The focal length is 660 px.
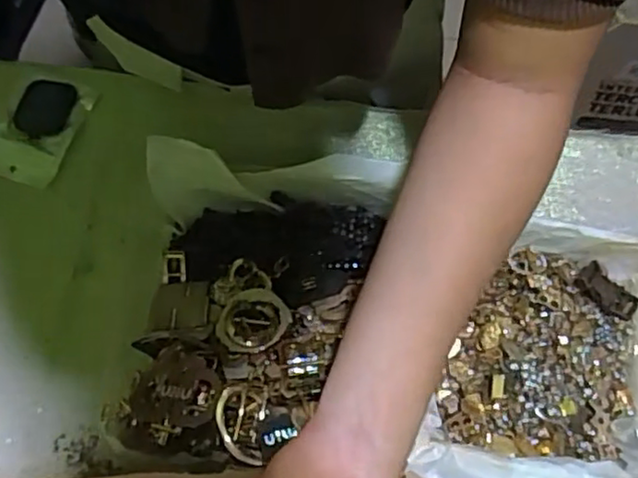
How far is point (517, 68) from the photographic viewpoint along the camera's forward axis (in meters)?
0.305

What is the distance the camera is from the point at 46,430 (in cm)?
46.8

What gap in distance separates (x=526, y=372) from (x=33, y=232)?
0.373 meters

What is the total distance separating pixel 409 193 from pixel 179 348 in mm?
194

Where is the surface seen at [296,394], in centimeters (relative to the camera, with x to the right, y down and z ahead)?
(-1.3, 9.4, 40.1)

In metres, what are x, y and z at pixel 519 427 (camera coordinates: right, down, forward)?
(0.129, 0.122, 0.421)

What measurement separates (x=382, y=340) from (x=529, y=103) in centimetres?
13.5

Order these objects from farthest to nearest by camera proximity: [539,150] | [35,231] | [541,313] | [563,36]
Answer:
1. [35,231]
2. [541,313]
3. [539,150]
4. [563,36]

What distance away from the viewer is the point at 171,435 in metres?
0.400

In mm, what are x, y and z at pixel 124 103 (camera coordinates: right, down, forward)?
(-157, -110, 548)

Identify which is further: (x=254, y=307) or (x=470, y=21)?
(x=254, y=307)

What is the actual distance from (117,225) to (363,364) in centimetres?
26.8

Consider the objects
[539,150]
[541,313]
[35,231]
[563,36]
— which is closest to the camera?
[563,36]

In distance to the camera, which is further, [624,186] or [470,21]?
[624,186]

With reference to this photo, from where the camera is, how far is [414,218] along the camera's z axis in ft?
1.088

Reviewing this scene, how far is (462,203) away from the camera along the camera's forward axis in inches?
12.74

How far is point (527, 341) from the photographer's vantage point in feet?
1.431

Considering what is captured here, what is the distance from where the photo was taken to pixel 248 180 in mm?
456

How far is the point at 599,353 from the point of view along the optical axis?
0.440 metres

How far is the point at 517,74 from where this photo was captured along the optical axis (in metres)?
0.307

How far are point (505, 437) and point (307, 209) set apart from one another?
20.1 centimetres

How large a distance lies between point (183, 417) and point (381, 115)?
11.11 inches
